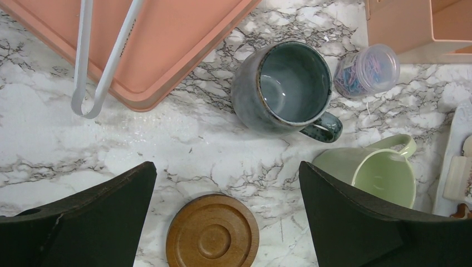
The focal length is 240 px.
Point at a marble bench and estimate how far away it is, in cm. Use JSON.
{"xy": [67, 144], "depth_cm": 24.7}
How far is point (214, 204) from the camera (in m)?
0.280
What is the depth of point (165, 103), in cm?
27.5
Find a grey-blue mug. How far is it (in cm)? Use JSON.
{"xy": [284, 83], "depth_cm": 30.0}
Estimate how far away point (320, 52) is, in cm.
33.3
